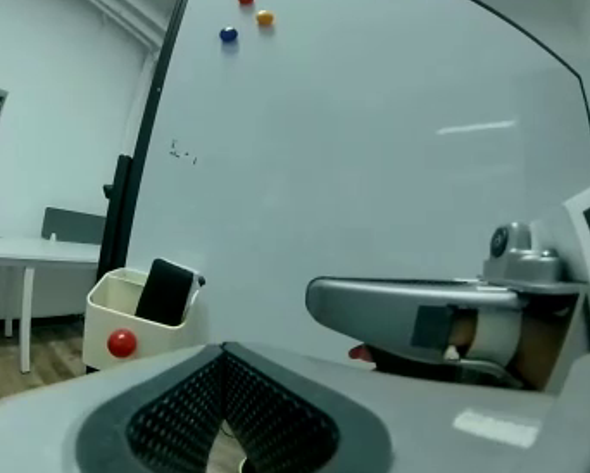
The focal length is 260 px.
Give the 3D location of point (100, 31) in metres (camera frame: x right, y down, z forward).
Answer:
(-1.562, -1.843, 1.468)

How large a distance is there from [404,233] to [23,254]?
1609mm

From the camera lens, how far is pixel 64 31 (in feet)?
3.837

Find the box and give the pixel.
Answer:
(119, 302)

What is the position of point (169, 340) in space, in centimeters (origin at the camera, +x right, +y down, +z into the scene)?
(-12.6, 11.4, 24.4)

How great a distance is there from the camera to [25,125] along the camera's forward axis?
111.1 cm

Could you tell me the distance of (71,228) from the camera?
1.555 meters

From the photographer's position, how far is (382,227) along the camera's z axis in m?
0.397

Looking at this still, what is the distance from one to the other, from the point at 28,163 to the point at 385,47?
2.225m

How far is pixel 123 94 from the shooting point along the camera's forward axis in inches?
72.90

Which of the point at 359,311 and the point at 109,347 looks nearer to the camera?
the point at 359,311

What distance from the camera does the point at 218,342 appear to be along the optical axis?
35.0cm

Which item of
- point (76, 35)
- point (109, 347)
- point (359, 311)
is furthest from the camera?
point (76, 35)

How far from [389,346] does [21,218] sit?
2.275 m

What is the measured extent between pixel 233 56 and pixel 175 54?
0.317 feet

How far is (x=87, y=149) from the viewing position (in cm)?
163.5

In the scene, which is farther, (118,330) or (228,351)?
(118,330)

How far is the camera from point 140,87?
2.008m
